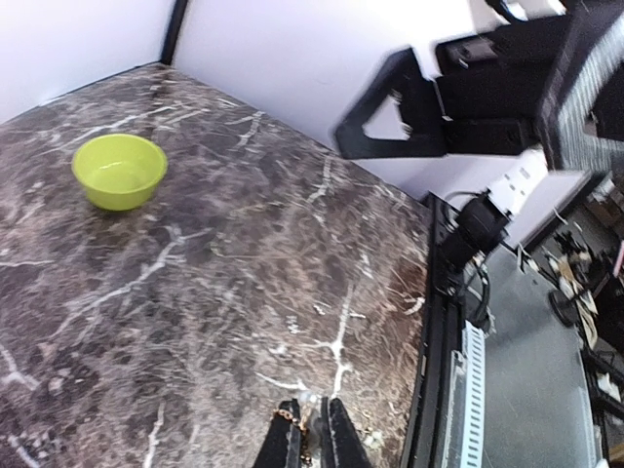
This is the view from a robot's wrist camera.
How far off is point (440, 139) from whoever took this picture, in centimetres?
17.9 cm
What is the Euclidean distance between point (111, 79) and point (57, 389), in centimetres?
58.0 cm
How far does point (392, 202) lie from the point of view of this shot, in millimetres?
627 mm
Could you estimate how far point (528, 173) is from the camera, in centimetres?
41.5 cm
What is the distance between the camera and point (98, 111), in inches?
18.3 in
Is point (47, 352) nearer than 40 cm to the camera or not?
Yes
